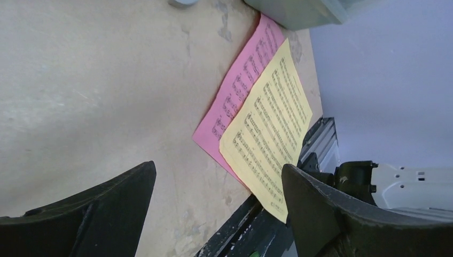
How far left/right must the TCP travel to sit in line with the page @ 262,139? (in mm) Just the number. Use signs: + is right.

+63

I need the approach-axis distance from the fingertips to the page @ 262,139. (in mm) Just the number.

172

